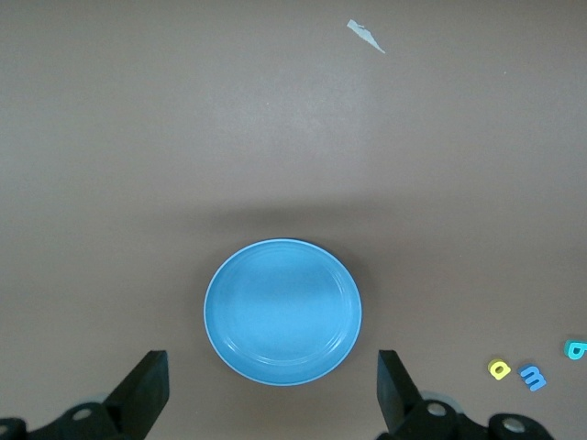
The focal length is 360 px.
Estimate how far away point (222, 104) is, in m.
0.42
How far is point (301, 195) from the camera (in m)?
0.44
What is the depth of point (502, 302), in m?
0.47
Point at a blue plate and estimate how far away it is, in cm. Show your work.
Pixel: (282, 304)
Opposite edges: (204, 312), (360, 312)
Span in the image = 360 - 204 = 156 px
Physical span ≈ 19.7 cm
Depth = focal length × physical span / span in the image = 360 × 19.7 / 156 = 45.5 cm
